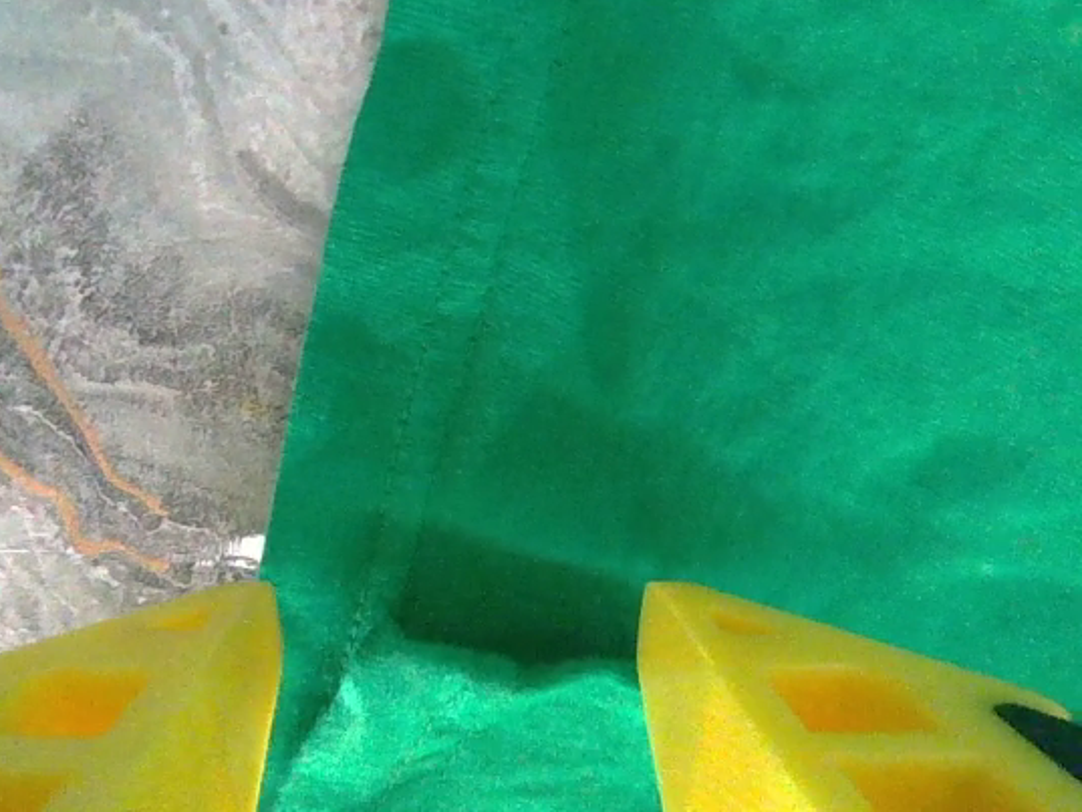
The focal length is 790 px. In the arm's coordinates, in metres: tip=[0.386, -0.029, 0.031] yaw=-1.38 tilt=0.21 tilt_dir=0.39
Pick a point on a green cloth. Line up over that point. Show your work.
Green cloth: at (700, 297)
Where the gripper would land: (461, 587)
Gap right in the picture ≈ 0.028 m
Gap up in the picture ≈ 0.038 m
Picture right, in the arm's axes = (cos(yaw), sin(yaw)) = (cos(-1.38), sin(-1.38)) = (0.190, -0.982)
Picture up, in the arm's axes = (-sin(yaw), cos(yaw)) = (0.982, 0.190)
Move = gap right · picture right + gap up · picture up = 0.028 · (0.190, -0.982) + 0.038 · (0.982, 0.190) = (0.043, -0.020) m
Goal = tip + move = (0.386, -0.029) + (0.043, -0.020) = (0.429, -0.049) m
Distance to move = √(0.043² + (-0.020)²) = 0.047 m
Already lined up (within 0.02 m)? 0.047 ≥ 0.02, so no
